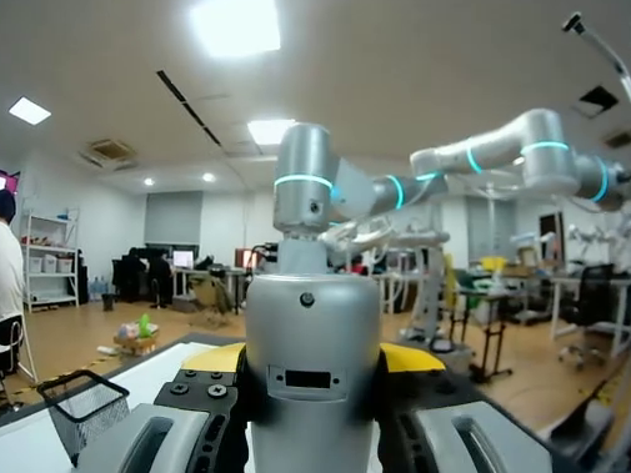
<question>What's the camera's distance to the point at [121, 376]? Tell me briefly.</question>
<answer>0.34 meters from the camera.</answer>
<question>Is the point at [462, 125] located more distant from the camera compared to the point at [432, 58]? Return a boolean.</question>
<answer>true</answer>
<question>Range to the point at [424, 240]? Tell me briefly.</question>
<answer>Close to 1.93 meters.</answer>
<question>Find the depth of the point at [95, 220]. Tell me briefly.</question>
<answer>Close to 3.81 meters.</answer>
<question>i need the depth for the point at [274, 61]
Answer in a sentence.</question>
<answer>The camera is 1.89 meters from the point at [274, 61].</answer>
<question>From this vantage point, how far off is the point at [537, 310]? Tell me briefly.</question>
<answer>2.95 meters from the camera.</answer>
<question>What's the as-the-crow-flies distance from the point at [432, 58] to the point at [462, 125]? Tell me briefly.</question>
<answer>Roughly 1.31 meters.</answer>
